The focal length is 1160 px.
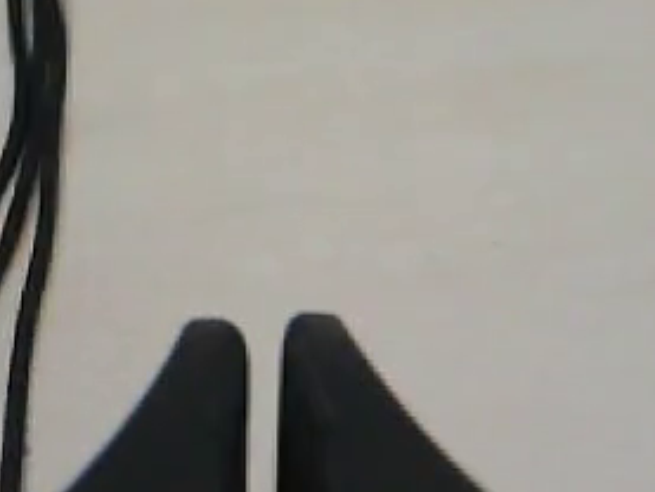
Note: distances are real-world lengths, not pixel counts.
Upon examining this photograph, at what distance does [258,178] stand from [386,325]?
0.254 feet

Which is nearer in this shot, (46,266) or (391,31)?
(46,266)

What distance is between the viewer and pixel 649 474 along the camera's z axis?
33.7 centimetres

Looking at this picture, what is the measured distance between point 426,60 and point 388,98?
0.074ft

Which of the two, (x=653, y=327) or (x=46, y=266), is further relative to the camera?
(x=46, y=266)

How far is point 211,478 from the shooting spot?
85 mm

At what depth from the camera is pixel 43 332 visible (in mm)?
392

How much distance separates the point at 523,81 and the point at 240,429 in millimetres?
346

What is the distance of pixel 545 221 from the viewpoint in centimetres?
38.9

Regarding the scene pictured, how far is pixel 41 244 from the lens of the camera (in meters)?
0.408

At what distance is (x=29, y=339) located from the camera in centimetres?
38.9

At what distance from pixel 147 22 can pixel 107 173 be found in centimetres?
8.1

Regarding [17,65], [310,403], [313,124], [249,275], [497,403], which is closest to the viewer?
[310,403]

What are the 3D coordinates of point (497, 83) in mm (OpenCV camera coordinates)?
(62, -59, 426)

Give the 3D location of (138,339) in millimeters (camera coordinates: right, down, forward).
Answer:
(-62, 31, 385)

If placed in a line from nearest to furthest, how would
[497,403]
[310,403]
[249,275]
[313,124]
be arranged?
[310,403], [497,403], [249,275], [313,124]

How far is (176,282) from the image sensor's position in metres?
0.396

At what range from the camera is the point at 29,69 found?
46.2cm

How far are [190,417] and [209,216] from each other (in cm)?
31.8

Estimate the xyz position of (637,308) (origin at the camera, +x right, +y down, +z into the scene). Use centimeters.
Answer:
(9.3, 1.8, 36.6)

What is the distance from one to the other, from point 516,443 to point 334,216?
0.099 m

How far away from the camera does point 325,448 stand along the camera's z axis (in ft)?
0.297

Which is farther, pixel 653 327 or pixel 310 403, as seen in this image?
pixel 653 327
